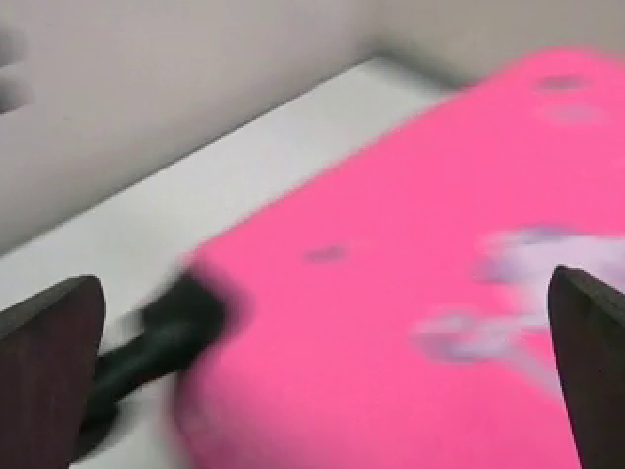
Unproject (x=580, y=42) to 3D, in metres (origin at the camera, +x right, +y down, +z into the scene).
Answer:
(0.263, -0.189, 0.744)

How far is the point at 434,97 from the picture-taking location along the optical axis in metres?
0.94

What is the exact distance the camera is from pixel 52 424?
129 mm

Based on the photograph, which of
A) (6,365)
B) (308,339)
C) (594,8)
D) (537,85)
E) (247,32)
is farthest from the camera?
(247,32)

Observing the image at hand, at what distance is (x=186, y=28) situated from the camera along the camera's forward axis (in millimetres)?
879

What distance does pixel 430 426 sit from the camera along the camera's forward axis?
339 mm

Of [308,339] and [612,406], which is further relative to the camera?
[308,339]

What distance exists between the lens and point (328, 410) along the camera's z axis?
13.81 inches

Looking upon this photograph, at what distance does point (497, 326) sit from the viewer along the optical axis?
0.38 meters

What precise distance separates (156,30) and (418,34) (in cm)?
29.9

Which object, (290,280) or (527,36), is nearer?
(290,280)

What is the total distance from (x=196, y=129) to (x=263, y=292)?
0.58 meters

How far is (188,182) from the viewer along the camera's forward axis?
2.843 feet

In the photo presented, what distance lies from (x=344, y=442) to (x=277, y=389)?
43mm

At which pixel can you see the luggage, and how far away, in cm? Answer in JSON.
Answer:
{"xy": [407, 401], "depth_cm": 34.9}

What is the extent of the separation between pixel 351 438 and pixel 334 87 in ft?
2.35

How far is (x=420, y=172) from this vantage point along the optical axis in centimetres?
47.3

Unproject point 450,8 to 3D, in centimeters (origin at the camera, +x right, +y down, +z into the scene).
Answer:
(15.2, -24.9, 84.2)
